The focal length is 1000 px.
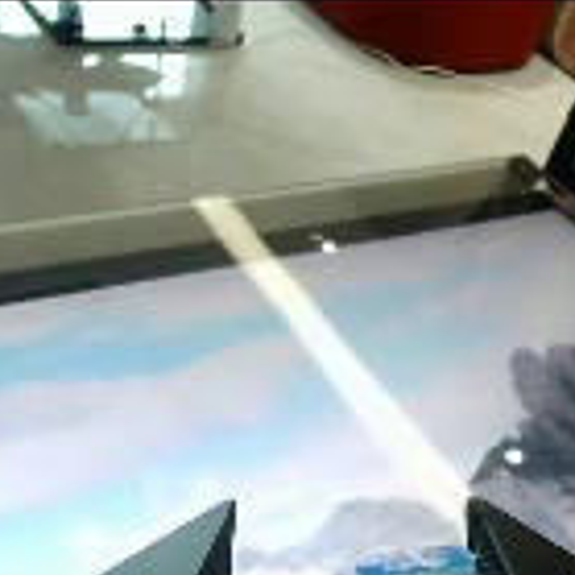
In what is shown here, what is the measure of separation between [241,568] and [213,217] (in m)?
0.479

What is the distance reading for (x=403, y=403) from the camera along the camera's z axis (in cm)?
91.4

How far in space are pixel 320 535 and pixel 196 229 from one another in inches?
16.59

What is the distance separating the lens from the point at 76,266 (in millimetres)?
989

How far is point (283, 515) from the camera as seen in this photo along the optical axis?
0.778 metres

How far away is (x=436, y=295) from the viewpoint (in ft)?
3.479

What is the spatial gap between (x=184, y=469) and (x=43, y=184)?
431 millimetres

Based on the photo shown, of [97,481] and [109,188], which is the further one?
[109,188]

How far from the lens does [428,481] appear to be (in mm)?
835

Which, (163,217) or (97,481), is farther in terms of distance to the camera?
(163,217)

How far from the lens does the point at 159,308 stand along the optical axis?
964 millimetres

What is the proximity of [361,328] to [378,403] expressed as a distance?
109 mm

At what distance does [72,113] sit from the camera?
4.040 feet

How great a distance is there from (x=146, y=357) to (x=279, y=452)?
0.514 ft

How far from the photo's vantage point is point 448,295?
3.490 ft

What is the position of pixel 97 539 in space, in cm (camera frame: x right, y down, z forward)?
(-14.1, 18.7, 73.1)

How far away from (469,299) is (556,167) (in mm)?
364

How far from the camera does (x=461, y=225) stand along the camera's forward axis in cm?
117.8

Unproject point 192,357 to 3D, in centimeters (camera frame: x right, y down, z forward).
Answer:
(-8.7, 6.5, 91.5)

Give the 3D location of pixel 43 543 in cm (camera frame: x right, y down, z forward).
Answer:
(-17.8, 18.7, 71.8)
